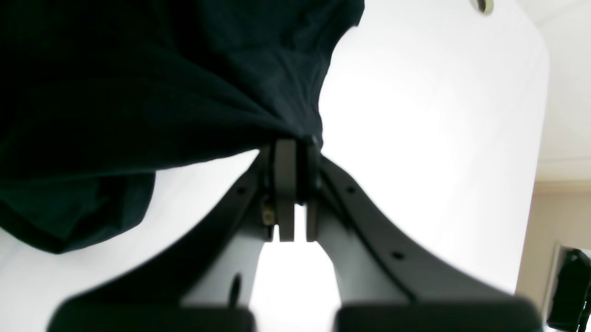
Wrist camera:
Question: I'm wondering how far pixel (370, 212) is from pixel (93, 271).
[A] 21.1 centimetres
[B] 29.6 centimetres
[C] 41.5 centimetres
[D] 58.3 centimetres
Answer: A

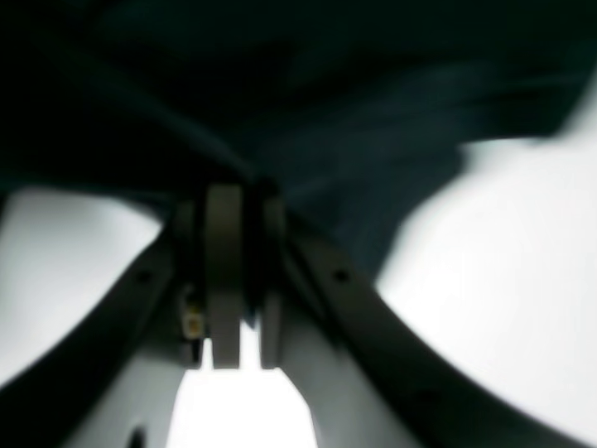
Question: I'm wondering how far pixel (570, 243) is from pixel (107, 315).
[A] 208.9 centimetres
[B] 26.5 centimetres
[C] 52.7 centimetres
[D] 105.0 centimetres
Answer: B

